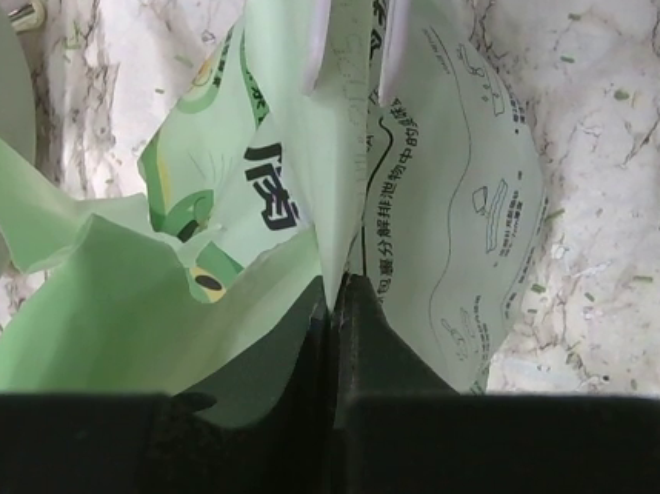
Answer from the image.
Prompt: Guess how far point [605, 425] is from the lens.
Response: 3.2 cm

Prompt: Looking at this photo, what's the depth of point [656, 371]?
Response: 27.9 cm

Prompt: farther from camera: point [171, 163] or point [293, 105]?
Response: Point [171, 163]

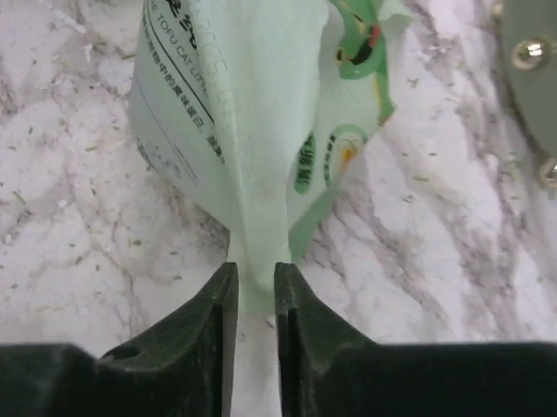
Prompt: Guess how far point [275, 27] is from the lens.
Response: 16.1 cm

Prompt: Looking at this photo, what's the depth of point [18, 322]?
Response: 29.5 cm

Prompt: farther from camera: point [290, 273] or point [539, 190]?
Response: Point [539, 190]

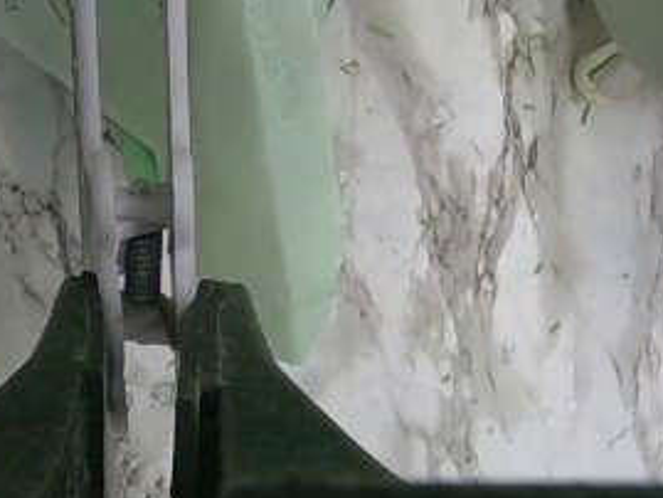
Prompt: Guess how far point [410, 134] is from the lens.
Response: 37.6 cm

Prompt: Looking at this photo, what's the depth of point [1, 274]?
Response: 29.2 cm

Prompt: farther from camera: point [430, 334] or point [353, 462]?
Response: Point [430, 334]

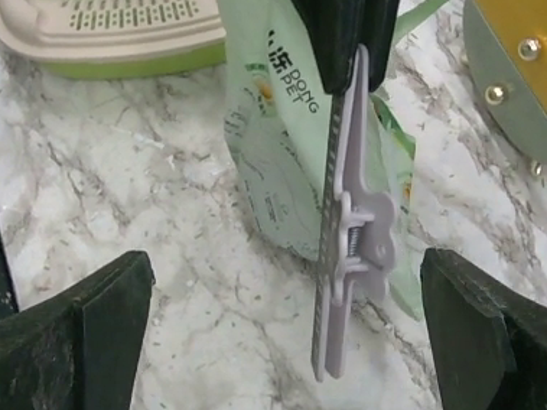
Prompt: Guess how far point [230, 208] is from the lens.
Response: 57.9 cm

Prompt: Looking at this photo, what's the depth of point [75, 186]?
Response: 58.4 cm

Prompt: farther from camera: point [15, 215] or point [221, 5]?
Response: Point [15, 215]

